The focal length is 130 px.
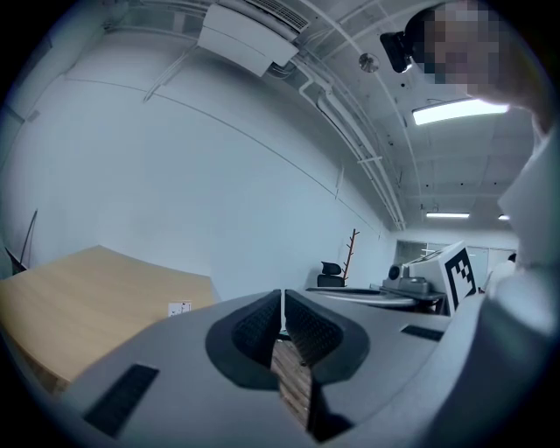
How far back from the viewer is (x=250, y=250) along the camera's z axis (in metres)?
1.249

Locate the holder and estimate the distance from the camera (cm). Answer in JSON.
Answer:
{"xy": [178, 309], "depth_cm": 42.6}

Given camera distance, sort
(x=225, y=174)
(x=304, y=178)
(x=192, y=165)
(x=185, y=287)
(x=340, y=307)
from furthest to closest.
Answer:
(x=304, y=178)
(x=225, y=174)
(x=192, y=165)
(x=185, y=287)
(x=340, y=307)

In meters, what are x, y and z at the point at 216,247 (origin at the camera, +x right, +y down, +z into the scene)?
(-0.550, 0.198, 1.069)

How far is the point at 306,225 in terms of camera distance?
1641 millimetres

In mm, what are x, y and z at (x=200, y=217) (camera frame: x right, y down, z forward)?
(-650, -56, 988)

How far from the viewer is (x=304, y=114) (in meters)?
1.584

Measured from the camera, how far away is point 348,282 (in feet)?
7.635

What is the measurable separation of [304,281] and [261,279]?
64.6 cm

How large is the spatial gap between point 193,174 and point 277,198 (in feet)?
2.730

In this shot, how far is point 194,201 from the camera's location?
3.125 ft

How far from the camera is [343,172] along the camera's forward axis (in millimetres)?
2052

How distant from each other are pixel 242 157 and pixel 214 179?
347mm

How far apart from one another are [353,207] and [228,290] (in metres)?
2.413

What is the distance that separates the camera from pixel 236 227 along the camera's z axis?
116.5 cm

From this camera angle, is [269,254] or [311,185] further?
[311,185]

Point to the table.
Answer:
(79, 297)

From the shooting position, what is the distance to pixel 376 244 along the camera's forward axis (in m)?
3.127

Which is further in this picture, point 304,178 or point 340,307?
point 304,178
